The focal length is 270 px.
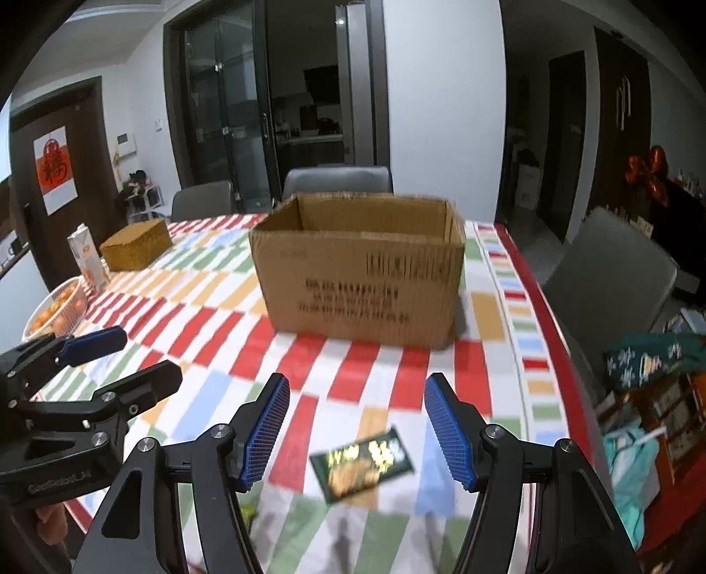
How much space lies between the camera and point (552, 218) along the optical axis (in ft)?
7.867

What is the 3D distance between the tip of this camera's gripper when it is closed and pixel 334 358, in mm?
205

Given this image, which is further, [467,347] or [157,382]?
[467,347]

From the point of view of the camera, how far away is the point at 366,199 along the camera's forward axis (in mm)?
365

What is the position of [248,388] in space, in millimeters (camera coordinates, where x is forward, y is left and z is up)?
(297, 129, -101)

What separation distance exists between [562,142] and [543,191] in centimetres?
74.5

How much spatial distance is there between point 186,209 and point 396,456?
3.613 ft

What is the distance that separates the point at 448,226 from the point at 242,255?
17.42 inches

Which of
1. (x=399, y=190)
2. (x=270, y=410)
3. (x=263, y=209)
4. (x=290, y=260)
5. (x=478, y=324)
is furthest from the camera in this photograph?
(x=263, y=209)

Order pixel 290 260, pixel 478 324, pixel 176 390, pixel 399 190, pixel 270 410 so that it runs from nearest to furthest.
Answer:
pixel 270 410 < pixel 176 390 < pixel 290 260 < pixel 478 324 < pixel 399 190

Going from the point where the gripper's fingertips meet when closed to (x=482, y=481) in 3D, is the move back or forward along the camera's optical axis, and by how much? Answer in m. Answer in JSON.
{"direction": "back", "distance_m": 0.070}

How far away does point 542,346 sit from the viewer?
0.314m

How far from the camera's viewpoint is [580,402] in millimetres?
235

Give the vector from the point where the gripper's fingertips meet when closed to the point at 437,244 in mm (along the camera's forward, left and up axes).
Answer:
(105, -71, 90)

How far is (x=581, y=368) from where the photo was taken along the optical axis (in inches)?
21.37

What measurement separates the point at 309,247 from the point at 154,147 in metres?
2.253

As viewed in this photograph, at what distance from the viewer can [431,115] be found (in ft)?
3.490

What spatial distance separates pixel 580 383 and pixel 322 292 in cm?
35.2

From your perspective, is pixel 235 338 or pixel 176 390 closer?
pixel 176 390

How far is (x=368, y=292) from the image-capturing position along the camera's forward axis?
11.31 inches

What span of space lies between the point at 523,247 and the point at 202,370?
2.506 metres

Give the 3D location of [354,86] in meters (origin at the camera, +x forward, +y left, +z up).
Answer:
(1.205, 0.017, 1.261)

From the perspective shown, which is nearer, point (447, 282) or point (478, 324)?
point (447, 282)

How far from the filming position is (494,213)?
1300mm

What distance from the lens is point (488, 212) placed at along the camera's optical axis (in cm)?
130.8

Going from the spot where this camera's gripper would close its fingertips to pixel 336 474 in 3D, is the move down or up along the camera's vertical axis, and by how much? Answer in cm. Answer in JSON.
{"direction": "down", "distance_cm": 11.6}

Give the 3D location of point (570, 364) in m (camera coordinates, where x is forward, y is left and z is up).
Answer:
(0.281, -0.292, -0.082)
